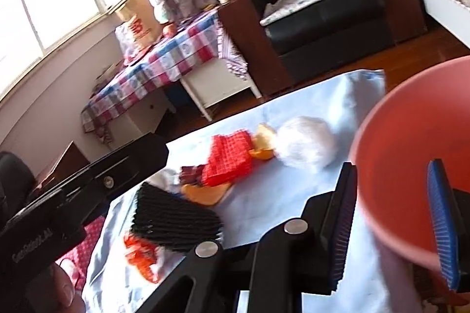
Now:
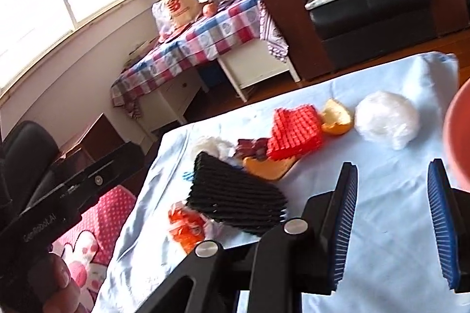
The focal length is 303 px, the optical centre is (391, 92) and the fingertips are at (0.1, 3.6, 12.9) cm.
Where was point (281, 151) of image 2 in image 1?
[215, 178]
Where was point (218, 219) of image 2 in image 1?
[160, 243]
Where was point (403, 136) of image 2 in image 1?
[316, 162]
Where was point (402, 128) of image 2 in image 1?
[314, 154]
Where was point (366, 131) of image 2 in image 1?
[285, 157]
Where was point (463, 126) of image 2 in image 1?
[376, 148]
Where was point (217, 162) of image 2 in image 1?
[157, 191]
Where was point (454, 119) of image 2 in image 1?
[366, 141]
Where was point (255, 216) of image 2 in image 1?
[192, 241]
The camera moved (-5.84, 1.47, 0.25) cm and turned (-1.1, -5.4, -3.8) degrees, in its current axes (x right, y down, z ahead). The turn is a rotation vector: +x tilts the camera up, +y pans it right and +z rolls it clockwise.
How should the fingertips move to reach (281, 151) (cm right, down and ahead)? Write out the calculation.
Match in image 1: (215, 178)
Lens distortion: too large to triangulate
Depth ≈ 31.0 cm
Right of the camera ≈ -12.0 cm
Down from the camera ≈ 6.4 cm
Offset = (right, down, depth) - fingertips = (-12.0, 6.4, 31.0) - (0.1, 3.6, 12.9) = (-12.1, 2.8, 18.1) cm
Would closing now pinch that exact spot? no
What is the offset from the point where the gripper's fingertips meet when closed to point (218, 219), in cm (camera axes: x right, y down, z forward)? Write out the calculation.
Match in image 1: (160, 243)
Lens distortion: too large to triangulate
Depth ≈ 22.0 cm
Right of the camera ≈ -15.4 cm
Down from the camera ≈ 11.3 cm
Offset = (right, down, depth) - fingertips = (-15.4, 11.3, 22.0) - (0.1, 3.6, 12.9) = (-15.5, 7.7, 9.1) cm
Would closing now pinch that exact spot? no
